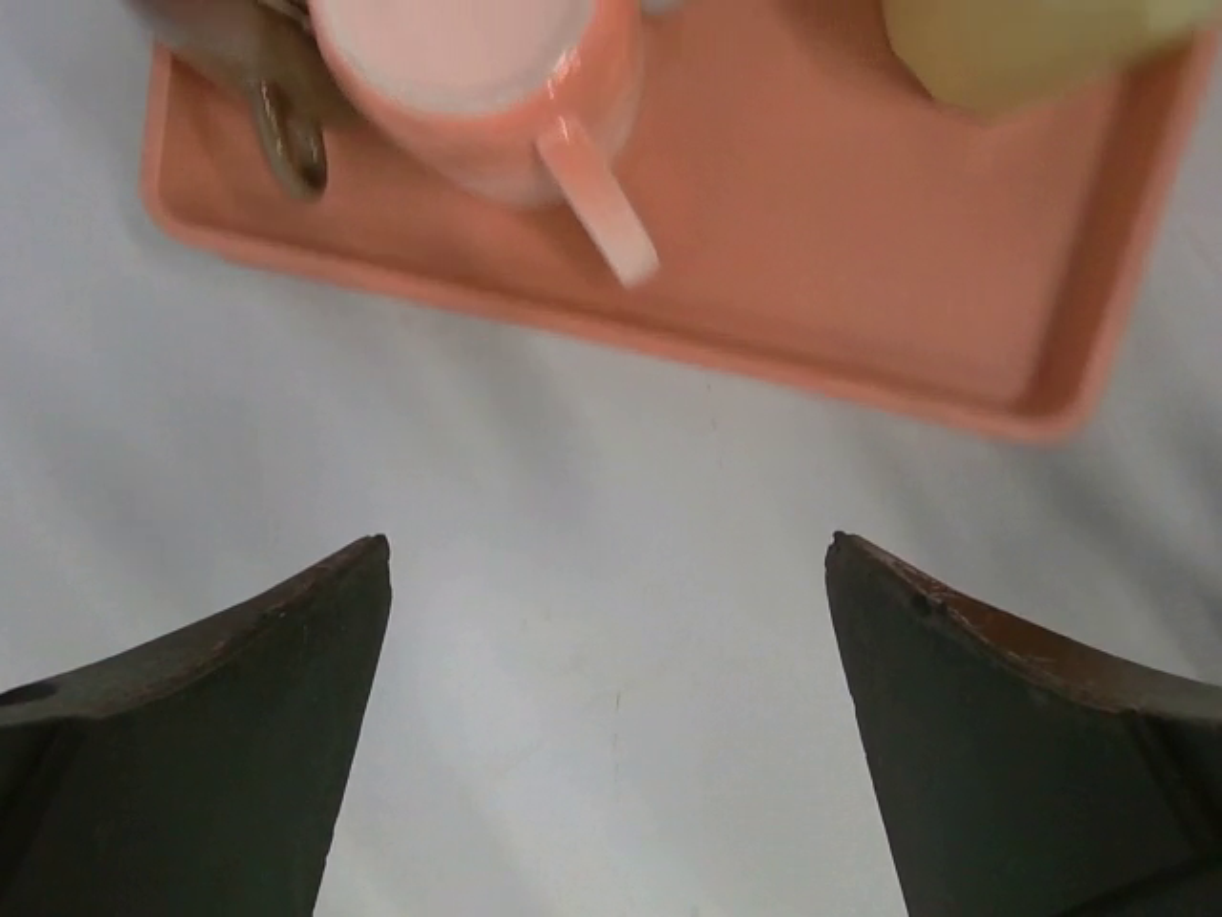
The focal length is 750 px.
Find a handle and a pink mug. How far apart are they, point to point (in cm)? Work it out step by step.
Handle: pixel (575, 161), depth ~ 20.4 cm
Pink mug: pixel (510, 96), depth ~ 18.5 cm
Difference across the image ~ 1.7 cm
Depth difference = 20.4 - 18.5 = 1.9 cm
Total distance = sqrt(difference across the image**2 + depth difference**2) = sqrt(1.7**2 + 1.9**2) = 2.5 cm
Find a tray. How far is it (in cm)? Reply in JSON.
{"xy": [871, 247], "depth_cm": 26.8}
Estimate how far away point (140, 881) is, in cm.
7.4
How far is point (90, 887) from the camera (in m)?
0.069
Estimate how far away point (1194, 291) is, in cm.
27.4
